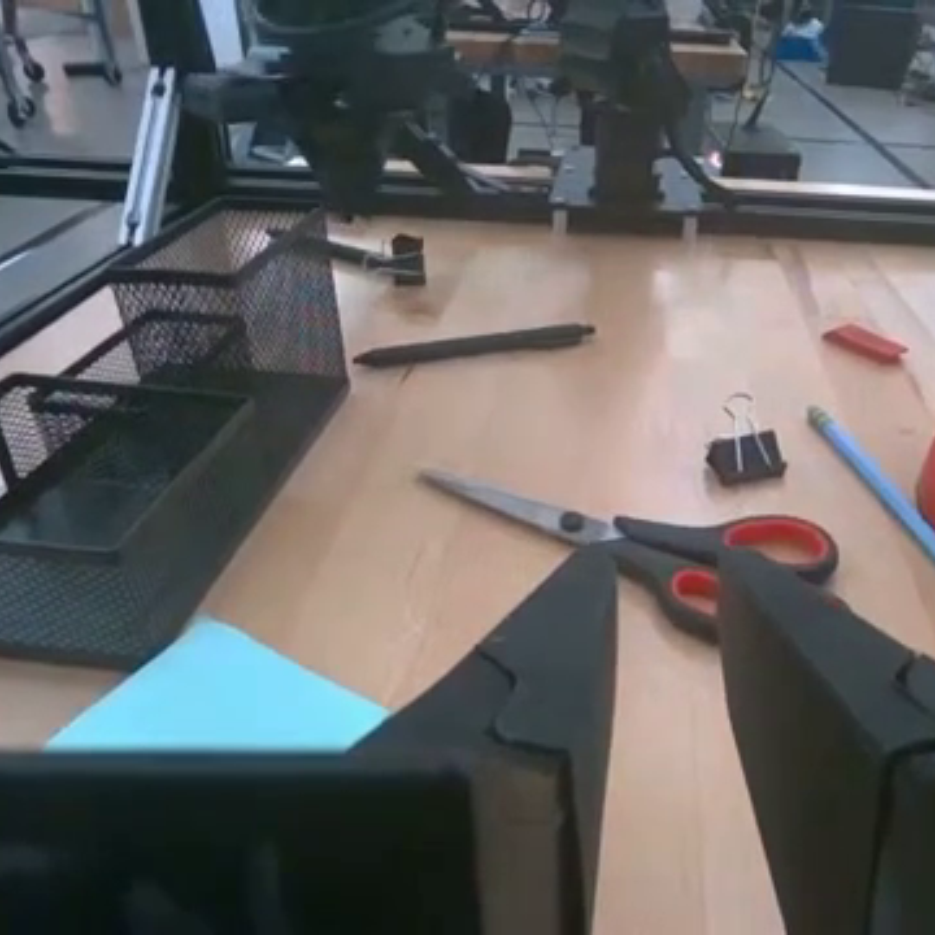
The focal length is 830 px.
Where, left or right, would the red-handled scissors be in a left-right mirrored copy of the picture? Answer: left
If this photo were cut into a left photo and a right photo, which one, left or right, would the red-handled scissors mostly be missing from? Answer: left
